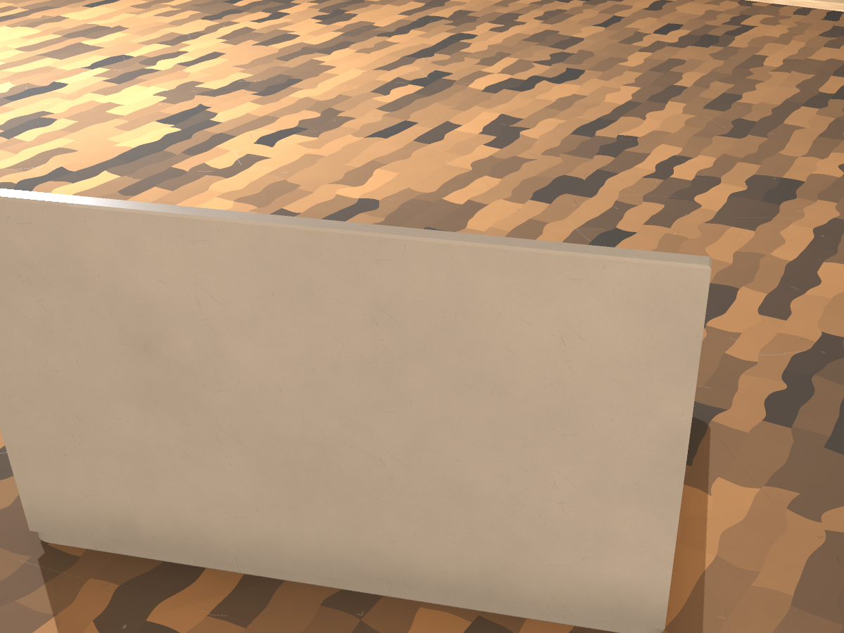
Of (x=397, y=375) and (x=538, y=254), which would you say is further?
(x=397, y=375)

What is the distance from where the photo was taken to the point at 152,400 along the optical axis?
1.758ft

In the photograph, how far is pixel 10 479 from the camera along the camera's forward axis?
0.66m

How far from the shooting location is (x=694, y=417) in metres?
0.72

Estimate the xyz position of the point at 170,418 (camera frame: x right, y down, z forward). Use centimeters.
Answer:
(-11.0, 4.5, 54.0)

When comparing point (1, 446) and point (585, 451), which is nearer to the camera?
point (585, 451)

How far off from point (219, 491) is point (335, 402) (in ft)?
0.28

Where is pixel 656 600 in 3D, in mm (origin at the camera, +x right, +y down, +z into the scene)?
(102, 124, 536)

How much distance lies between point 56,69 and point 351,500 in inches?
39.64

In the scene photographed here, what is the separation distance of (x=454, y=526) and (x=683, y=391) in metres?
0.13

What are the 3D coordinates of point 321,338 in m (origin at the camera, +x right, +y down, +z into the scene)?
(-0.041, 0.009, 0.495)

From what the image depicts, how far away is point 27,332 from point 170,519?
0.371 feet

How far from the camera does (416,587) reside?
566 millimetres

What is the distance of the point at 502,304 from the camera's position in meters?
0.47

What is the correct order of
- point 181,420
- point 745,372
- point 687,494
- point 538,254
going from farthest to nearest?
point 745,372
point 687,494
point 181,420
point 538,254

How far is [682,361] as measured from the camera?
46.2 centimetres

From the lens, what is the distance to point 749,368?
0.78 metres

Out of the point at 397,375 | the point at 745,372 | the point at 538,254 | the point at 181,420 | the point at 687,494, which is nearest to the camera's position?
the point at 538,254

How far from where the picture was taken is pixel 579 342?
1.533ft

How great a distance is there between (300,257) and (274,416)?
8.4 cm

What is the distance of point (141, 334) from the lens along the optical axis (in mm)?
515

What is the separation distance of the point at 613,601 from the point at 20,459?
0.924 ft

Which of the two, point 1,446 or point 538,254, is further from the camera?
point 1,446
